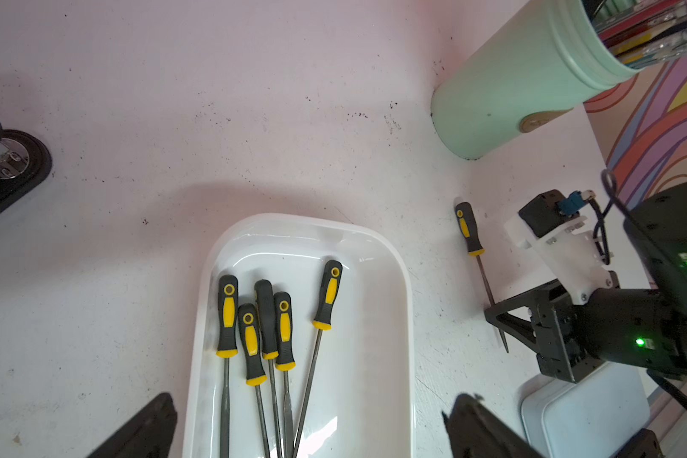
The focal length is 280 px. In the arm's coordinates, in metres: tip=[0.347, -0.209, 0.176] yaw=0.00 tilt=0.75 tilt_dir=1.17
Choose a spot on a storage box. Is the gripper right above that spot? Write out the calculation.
Storage box: at (365, 374)
Going straight down, the gripper lands at: (249, 354)
Offset right in the picture ≈ 0.112 m
Offset up in the picture ≈ -0.023 m
Picture right, in the arm's axes = (cos(yaw), sin(yaw)) = (cos(0.00), sin(0.00)) = (1.000, 0.000)
Picture up, in the arm's axes = (-sin(yaw), cos(yaw)) = (0.000, 1.000)
Move = offset right × picture right + offset up × picture up = 0.112 × (1.000, 0.000) + (-0.023) × (0.000, 1.000) = (0.112, -0.023) m
New position = tip + move = (0.347, -0.209) + (0.112, -0.023) = (0.459, -0.232) m
Distance to move = √(0.112² + (-0.023)²) = 0.114 m
Lined up (within 0.02 m)? 0.114 ≥ 0.02, so no
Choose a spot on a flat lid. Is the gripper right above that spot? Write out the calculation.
Flat lid: at (581, 413)
Going straight down, the gripper lands at: (249, 354)
Offset right in the picture ≈ 0.387 m
Offset up in the picture ≈ -0.080 m
Picture right, in the arm's axes = (cos(yaw), sin(yaw)) = (cos(0.00), sin(0.00)) = (1.000, 0.000)
Picture up, in the arm's axes = (-sin(yaw), cos(yaw)) = (0.000, 1.000)
Move = offset right × picture right + offset up × picture up = 0.387 × (1.000, 0.000) + (-0.080) × (0.000, 1.000) = (0.387, -0.080) m
New position = tip + move = (0.347, -0.209) + (0.387, -0.080) = (0.734, -0.289) m
Distance to move = √(0.387² + (-0.080)²) = 0.395 m
Lined up (within 0.02 m)? 0.395 ≥ 0.02, so no
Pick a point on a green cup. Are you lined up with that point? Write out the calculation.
Green cup: at (498, 100)
Going straight down, the gripper lands at: (249, 354)
Offset right in the picture ≈ 0.237 m
Offset up in the picture ≈ 0.232 m
Picture right, in the arm's axes = (cos(yaw), sin(yaw)) = (cos(0.00), sin(0.00)) = (1.000, 0.000)
Picture up, in the arm's axes = (-sin(yaw), cos(yaw)) = (0.000, 1.000)
Move = offset right × picture right + offset up × picture up = 0.237 × (1.000, 0.000) + 0.232 × (0.000, 1.000) = (0.237, 0.232) m
New position = tip + move = (0.347, -0.209) + (0.237, 0.232) = (0.584, 0.023) m
Distance to move = √(0.237² + 0.232²) = 0.332 m
Lined up (within 0.02 m)? 0.332 ≥ 0.02, so no
